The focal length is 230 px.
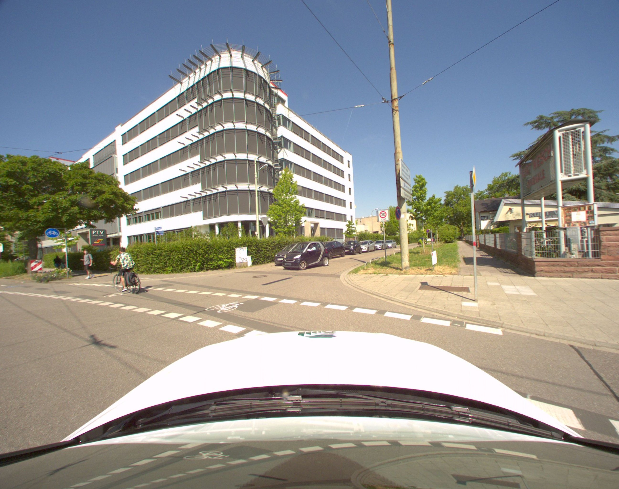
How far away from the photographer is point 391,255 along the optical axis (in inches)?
628

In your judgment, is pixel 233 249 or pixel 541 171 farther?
pixel 233 249

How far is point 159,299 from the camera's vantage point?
672 centimetres

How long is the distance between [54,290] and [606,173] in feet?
225

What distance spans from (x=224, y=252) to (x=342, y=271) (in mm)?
8525

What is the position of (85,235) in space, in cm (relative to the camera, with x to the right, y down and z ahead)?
(-4038, -139, 4099)

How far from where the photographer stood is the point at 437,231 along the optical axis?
4860 cm

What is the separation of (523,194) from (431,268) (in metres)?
6.00

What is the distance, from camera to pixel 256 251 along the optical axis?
17.0 metres

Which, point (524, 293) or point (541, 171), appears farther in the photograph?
point (541, 171)

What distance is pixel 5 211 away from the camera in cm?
1661

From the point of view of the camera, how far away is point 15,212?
14085 mm

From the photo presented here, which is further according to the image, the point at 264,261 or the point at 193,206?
the point at 193,206

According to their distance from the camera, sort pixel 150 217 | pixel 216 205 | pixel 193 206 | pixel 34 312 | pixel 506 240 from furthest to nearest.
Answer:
pixel 150 217
pixel 193 206
pixel 216 205
pixel 506 240
pixel 34 312

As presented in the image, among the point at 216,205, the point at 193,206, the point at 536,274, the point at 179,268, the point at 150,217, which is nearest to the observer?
the point at 536,274

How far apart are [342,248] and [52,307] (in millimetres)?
18171

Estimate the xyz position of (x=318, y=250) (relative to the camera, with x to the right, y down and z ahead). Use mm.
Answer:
(269, 420, 13630)

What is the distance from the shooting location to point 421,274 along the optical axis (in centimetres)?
823

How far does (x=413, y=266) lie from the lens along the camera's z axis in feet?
32.7

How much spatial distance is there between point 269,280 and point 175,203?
25.1 m

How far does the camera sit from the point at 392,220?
73456 millimetres

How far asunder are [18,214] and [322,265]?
18.8 m

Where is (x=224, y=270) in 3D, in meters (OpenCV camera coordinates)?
(-5.23, 1.59, 13.60)
